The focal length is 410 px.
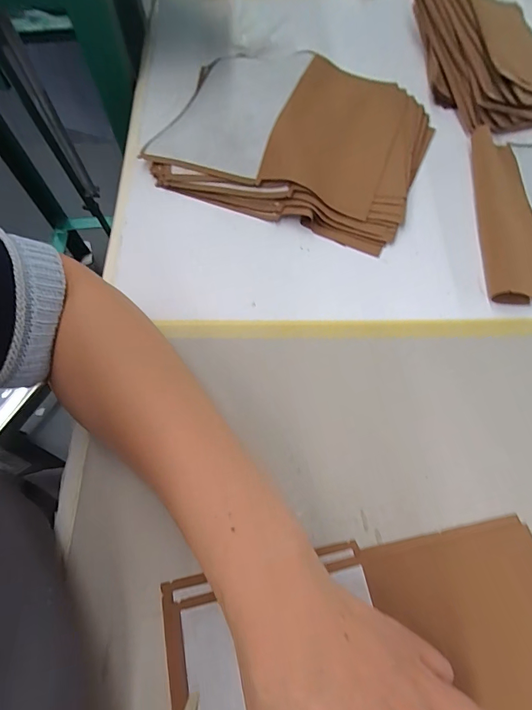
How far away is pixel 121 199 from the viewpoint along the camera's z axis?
36.5 centimetres

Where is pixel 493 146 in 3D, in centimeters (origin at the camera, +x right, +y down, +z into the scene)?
(21.9, -20.0, 38.9)

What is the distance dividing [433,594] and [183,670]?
150mm

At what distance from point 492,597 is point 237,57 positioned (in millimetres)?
539

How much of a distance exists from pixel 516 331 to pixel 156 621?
316 millimetres

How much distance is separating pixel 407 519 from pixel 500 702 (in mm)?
101

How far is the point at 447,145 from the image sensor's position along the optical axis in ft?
1.310

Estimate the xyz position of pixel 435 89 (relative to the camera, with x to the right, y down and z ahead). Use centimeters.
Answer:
(17.6, -27.6, 42.2)

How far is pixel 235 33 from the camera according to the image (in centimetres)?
43.6

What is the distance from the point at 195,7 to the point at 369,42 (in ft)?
0.793

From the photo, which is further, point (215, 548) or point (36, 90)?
point (36, 90)

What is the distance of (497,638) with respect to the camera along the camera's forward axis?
236 mm

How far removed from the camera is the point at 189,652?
224mm

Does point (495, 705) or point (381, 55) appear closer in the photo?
point (495, 705)

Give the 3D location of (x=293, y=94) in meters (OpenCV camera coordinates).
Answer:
(0.026, -0.245, 0.381)

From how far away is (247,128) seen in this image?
37.6 cm

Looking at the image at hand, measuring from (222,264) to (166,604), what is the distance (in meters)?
0.266

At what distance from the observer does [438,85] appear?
0.422 m

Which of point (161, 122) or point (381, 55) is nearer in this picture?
point (161, 122)

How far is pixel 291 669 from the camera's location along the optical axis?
17.0 centimetres

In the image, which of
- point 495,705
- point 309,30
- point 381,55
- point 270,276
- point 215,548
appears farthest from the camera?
point 381,55

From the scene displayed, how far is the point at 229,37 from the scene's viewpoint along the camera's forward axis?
446 mm

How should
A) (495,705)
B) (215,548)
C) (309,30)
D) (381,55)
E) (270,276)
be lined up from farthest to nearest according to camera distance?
(381,55) > (309,30) > (270,276) > (495,705) > (215,548)
